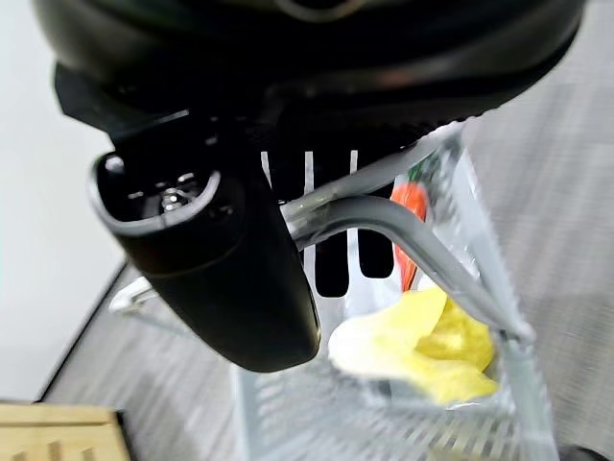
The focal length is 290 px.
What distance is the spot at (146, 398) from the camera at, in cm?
approximately 121.2 cm
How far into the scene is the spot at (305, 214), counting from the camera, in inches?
approximately 3.7 in
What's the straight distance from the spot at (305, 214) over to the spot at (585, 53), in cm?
approximately 101.2 cm
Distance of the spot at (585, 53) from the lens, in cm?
approximately 68.9 cm
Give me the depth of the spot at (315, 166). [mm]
approximately 98 mm
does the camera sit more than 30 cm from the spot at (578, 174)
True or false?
true
